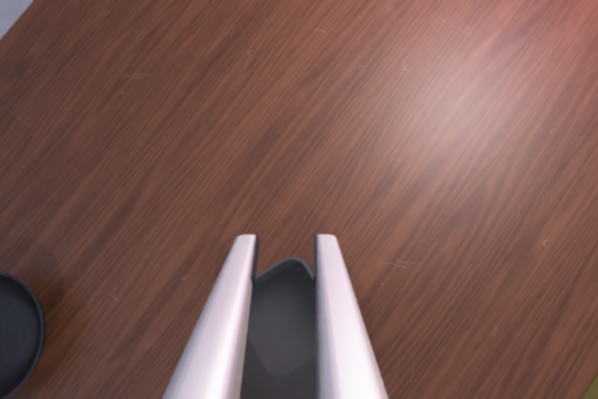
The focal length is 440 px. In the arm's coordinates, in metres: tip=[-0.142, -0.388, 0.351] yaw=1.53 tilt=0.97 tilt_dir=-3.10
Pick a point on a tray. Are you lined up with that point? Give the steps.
Tray: at (281, 333)
Going straight down, the gripper lands at: (345, 278)
Offset right in the picture ≈ -0.066 m
Offset up in the picture ≈ -0.054 m
Picture right, in the arm's axes = (cos(yaw), sin(yaw)) = (cos(1.53), sin(1.53)) = (0.041, 0.999)
Picture up, in the arm's axes = (-sin(yaw), cos(yaw)) = (-0.999, 0.041)
Move = offset right · picture right + offset up · picture up = -0.066 · (0.041, 0.999) + (-0.054) · (-0.999, 0.041) = (0.051, -0.068) m
Target = tip + move = (-0.142, -0.388) + (0.051, -0.068) = (-0.091, -0.456) m
Distance to move = √(0.051² + (-0.068)²) = 0.085 m
Lined up (within 0.02 m)? 0.085 ≥ 0.02, so no
